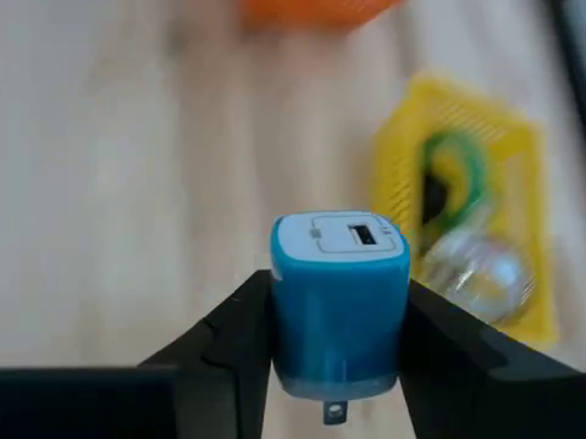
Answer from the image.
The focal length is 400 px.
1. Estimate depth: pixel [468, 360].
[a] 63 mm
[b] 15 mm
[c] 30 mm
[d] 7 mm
[a]
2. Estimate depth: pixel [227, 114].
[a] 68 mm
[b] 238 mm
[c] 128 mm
[b]
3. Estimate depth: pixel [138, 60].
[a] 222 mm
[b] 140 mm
[a]
